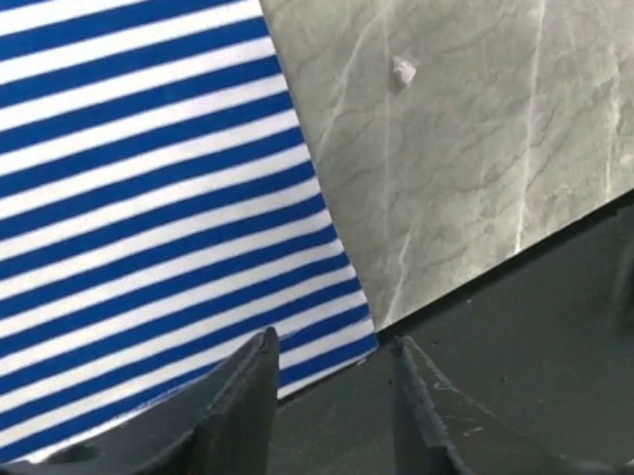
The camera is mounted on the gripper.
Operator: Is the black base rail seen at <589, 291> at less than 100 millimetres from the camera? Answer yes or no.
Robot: No
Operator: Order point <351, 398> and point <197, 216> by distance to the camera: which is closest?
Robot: Point <197, 216>
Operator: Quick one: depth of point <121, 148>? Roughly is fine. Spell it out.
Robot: One hundred fifty-six millimetres
